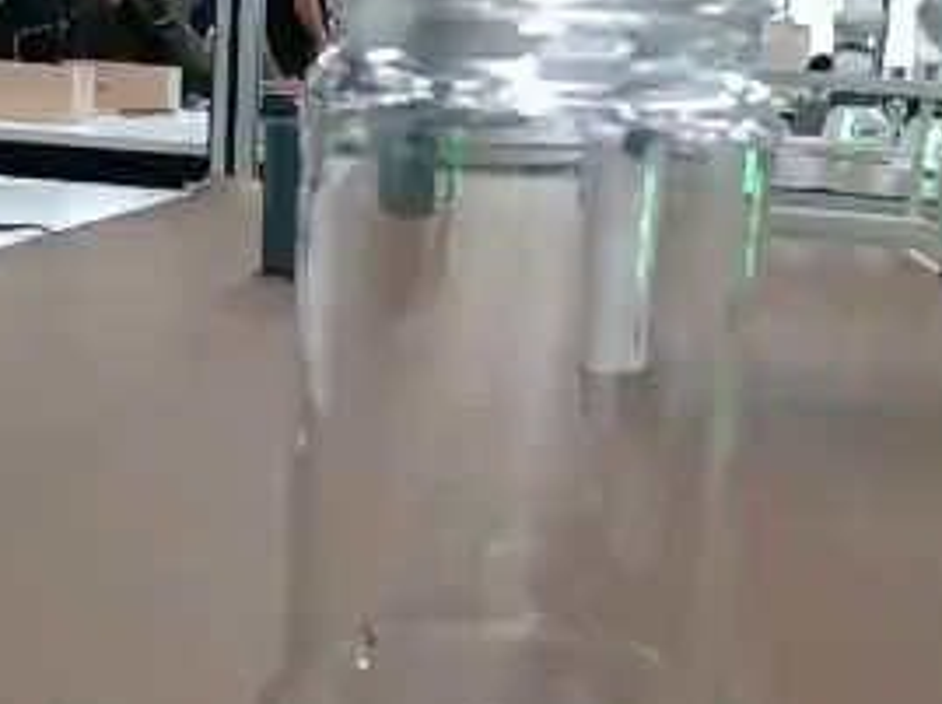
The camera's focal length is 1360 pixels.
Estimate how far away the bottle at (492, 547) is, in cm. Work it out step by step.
Physical size ≈ 5.3 cm
Edges: (297, 534), (720, 564)
Size in the image = √((720 - 297)² + (564 - 534)²) = 424 px
Depth = focal length × physical size / size in the image = 1360 × 5.3 / 424 = 17.0 cm
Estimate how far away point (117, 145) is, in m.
2.03
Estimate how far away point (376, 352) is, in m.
0.16
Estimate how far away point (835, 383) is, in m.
0.71
